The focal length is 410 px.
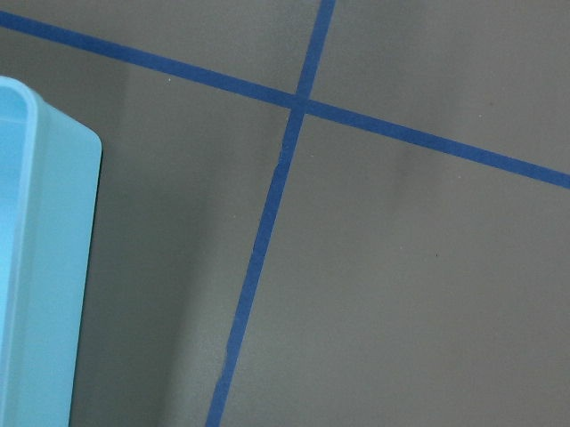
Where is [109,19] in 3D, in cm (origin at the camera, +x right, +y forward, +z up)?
(-12.0, 28.0, 13.2)

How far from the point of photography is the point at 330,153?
0.296 metres

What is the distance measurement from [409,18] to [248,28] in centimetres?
11.6

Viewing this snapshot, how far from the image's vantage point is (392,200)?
30.2cm

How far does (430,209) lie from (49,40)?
29.3 centimetres

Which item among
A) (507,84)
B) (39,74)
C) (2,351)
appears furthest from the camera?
(507,84)

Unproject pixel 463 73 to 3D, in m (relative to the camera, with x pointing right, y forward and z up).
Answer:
(0.130, 0.300, 0.101)

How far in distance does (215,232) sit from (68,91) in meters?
0.140

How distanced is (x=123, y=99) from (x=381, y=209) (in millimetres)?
199

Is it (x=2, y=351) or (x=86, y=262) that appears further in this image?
(x=86, y=262)

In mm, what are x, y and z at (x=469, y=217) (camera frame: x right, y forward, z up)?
(138, 307, -4)

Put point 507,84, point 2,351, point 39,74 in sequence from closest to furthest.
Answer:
1. point 2,351
2. point 39,74
3. point 507,84

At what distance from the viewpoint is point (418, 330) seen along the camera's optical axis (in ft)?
1.015

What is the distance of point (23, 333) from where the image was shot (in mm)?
202

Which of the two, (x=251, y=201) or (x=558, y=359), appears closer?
(x=251, y=201)

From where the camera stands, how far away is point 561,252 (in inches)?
12.34

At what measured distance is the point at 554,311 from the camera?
316mm

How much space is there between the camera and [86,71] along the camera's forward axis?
281 millimetres

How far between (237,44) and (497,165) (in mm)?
209

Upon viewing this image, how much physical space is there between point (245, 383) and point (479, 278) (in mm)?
192

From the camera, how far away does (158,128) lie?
0.942 ft

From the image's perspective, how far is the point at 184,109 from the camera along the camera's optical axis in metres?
0.288

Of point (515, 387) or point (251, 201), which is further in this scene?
point (515, 387)
